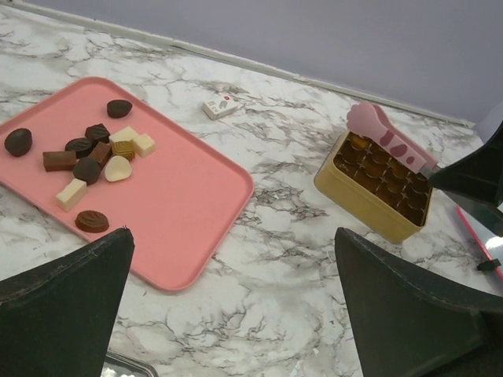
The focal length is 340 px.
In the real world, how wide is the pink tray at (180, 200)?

31.0 cm.

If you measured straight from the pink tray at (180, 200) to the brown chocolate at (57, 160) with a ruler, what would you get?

15.6 cm.

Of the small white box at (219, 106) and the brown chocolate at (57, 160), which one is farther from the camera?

The small white box.

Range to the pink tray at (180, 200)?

45.9 cm.

